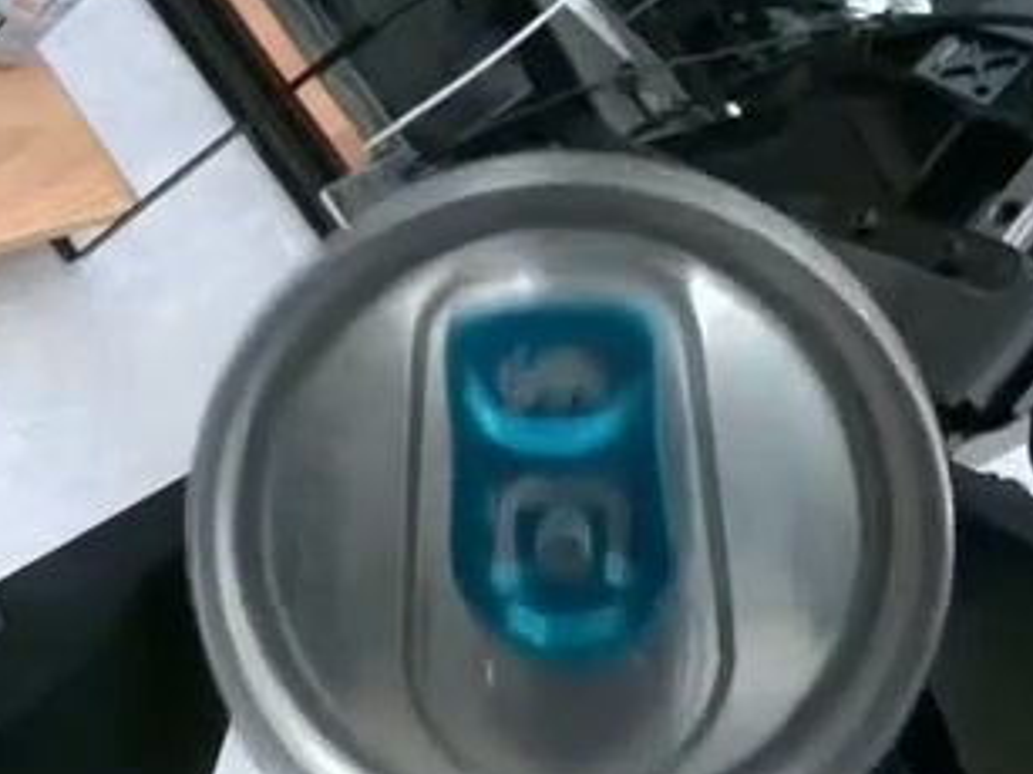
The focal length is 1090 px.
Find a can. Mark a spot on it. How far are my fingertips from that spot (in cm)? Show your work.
Where the fingertips would meet: pixel (575, 498), depth ≈ 11.0 cm
Can: pixel (573, 482), depth ≈ 7.5 cm
Forward = object depth - fingertip depth = 7.5 - 11.0 = -3.5 cm
Right of the fingertips ≈ -0.3 cm
Down from the fingertips ≈ -0.7 cm
Distance = √(forward² + right² + down²) = √((-3.5)² + (-0.3)² + (-0.7)²) = 3.6 cm
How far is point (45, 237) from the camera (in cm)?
41.5
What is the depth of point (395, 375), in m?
0.077
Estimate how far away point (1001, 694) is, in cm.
8.8
